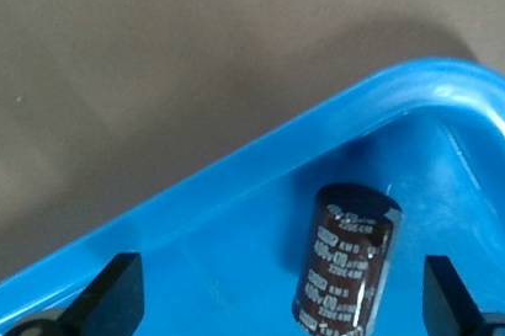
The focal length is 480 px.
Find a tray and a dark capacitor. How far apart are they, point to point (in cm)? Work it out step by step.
Tray: at (494, 108), depth ≈ 13.8 cm
Dark capacitor: at (346, 262), depth ≈ 15.3 cm
Difference across the image ≈ 6.5 cm
Depth difference = 15.3 - 13.8 = 1.5 cm
Distance = sqrt(difference across the image^2 + depth difference^2) = sqrt(6.5^2 + 1.5^2) = 6.7 cm
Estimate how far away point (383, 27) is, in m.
0.16
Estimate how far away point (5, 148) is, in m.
0.18
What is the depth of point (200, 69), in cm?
16.7
